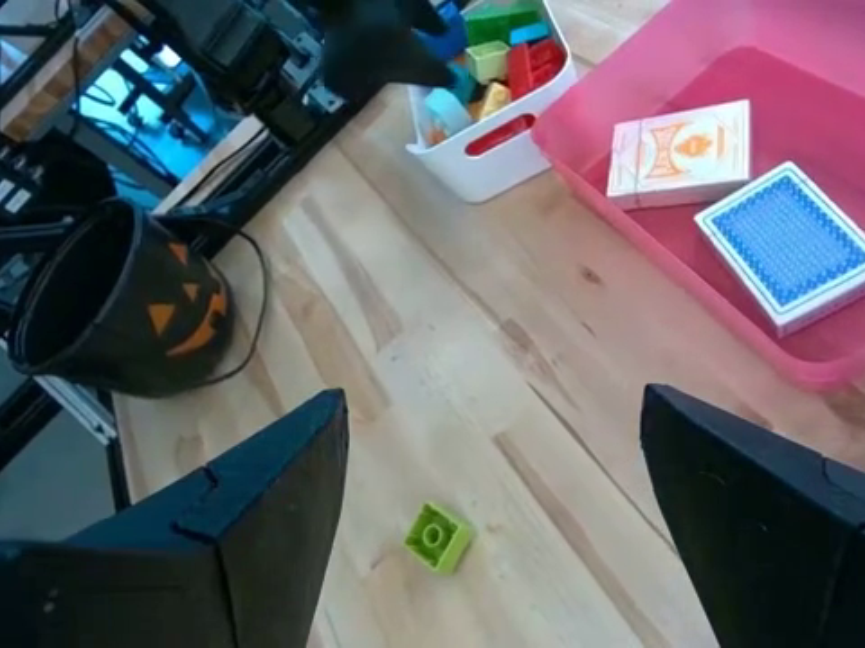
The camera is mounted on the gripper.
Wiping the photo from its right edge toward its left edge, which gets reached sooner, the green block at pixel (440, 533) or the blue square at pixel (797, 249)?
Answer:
the blue square
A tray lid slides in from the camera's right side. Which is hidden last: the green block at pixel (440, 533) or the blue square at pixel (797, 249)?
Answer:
the green block
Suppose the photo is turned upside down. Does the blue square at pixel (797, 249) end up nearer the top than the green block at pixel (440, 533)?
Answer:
no
